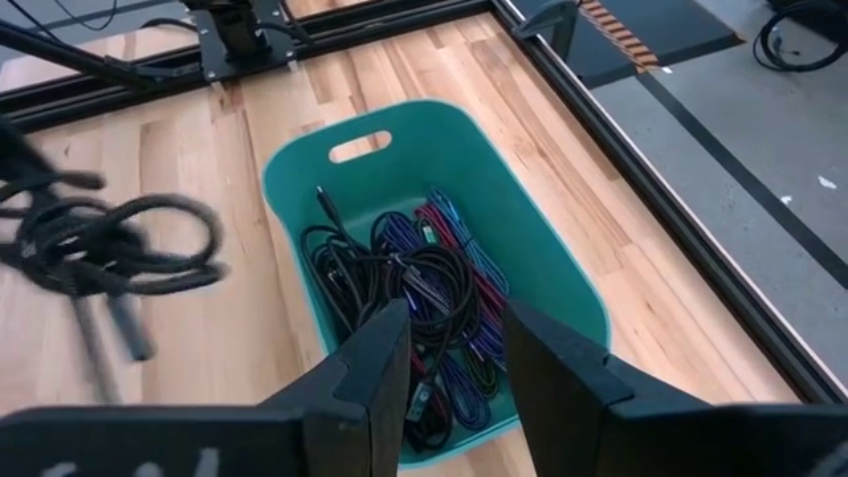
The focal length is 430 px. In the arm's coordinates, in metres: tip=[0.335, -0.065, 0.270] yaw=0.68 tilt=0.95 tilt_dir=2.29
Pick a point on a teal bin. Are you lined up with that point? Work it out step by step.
Teal bin: pixel (440, 153)
Spot straight below the gripper: (456, 461)
Error right in the picture ≈ -0.005 m
Error up in the picture ≈ 0.258 m
Picture right, in the arm's axes = (cos(yaw), sin(yaw)) = (cos(0.68), sin(0.68)) = (0.778, 0.629)
Picture up, in the arm's axes = (-sin(yaw), cos(yaw)) = (-0.629, 0.778)
Move = error right × picture right + error up × picture up = -0.005 × (0.778, 0.629) + 0.258 × (-0.629, 0.778) = (-0.166, 0.198) m
Goal = tip + move = (0.335, -0.065) + (-0.166, 0.198) = (0.169, 0.133) m
Length of the move = √((-0.166)² + 0.198²) = 0.258 m
Lined up (within 0.02 m)? 0.258 ≥ 0.02, so no
